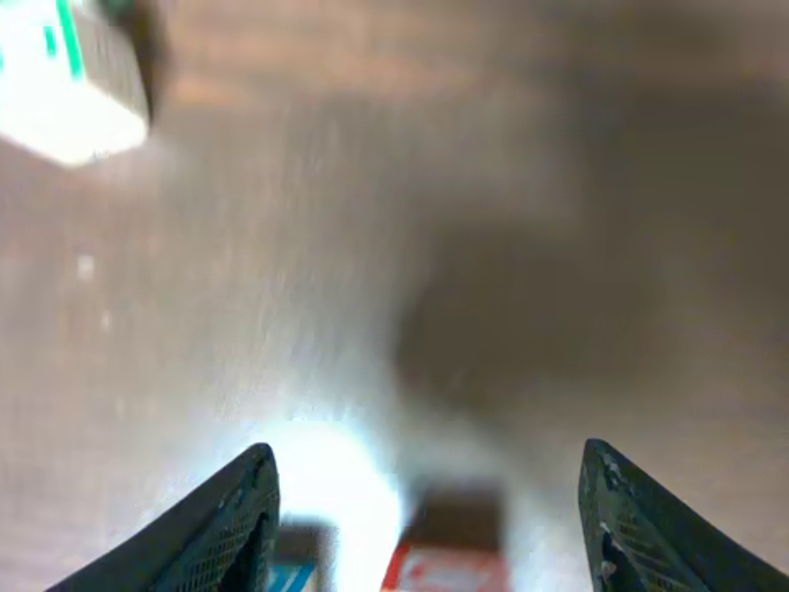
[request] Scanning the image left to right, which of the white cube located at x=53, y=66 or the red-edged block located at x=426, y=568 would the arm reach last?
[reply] the red-edged block
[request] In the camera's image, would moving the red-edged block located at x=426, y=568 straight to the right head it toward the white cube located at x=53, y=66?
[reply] no
